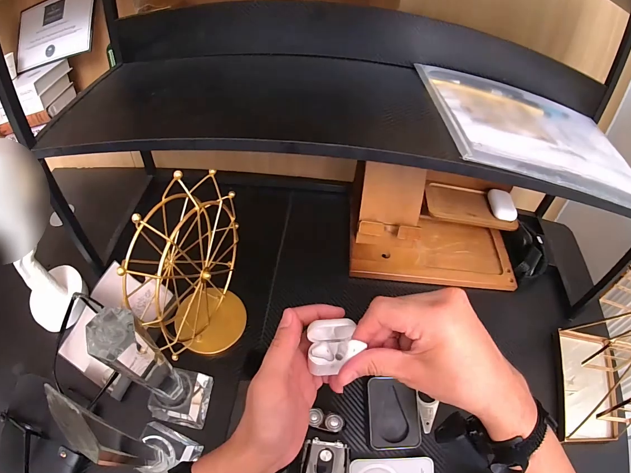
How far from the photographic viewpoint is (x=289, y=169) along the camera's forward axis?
65.9cm

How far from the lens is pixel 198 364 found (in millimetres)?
358

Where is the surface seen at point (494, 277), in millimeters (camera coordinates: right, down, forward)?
(282, 59, 482)

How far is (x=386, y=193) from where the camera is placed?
475 millimetres

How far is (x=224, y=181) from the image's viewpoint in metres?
0.615

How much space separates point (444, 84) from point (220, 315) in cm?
40.0

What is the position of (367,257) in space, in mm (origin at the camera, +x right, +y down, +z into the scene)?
(75, 30, 490)

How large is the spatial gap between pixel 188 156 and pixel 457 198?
0.523 m

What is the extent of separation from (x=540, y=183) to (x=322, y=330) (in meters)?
0.235

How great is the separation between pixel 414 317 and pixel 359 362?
6.0 centimetres

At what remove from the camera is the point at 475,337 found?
0.677 feet

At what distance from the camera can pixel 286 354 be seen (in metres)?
0.237

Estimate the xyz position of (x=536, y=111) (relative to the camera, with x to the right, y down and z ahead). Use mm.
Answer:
(291, -174, 363)

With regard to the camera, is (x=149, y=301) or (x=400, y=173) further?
(x=400, y=173)

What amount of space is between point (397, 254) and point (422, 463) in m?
0.292

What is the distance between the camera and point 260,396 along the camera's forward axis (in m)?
0.220

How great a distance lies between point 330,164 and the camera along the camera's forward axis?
681mm

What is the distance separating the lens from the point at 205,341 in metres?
0.392

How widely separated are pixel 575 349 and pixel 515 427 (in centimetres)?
32.9
